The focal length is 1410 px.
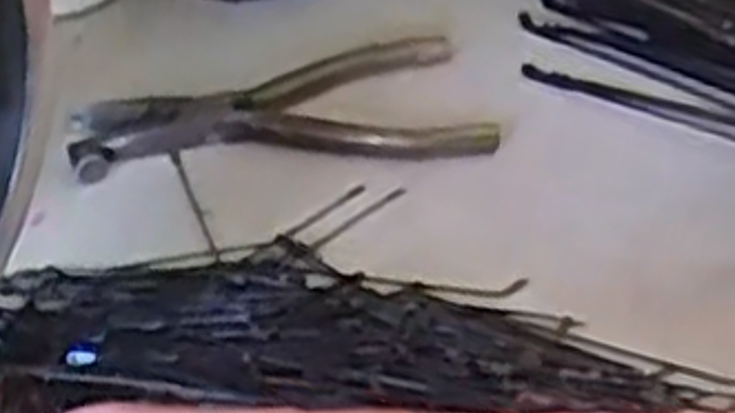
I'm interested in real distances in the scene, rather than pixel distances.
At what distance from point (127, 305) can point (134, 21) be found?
217 millimetres

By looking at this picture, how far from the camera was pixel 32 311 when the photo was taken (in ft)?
1.465

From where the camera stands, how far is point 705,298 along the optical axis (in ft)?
1.524

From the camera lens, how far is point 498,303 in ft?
1.484

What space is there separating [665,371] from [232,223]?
0.161 meters

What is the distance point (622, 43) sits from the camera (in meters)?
0.593

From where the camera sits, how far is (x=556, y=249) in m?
0.484

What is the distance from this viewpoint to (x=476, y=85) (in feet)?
1.854

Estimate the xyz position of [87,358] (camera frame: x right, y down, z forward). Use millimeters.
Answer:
(-84, 46, 419)

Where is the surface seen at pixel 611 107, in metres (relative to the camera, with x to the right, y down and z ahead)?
(0.094, -0.038, 0.553)

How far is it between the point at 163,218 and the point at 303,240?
5.2 centimetres

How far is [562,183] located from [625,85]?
0.229ft

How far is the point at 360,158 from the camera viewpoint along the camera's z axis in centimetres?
52.0

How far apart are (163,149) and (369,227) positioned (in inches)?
3.57

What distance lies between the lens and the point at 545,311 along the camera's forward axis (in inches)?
17.61

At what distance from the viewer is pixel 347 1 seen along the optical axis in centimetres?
64.1

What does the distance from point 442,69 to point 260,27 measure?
10.0 centimetres

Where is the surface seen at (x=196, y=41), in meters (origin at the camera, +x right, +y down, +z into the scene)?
(-0.076, -0.073, 0.625)
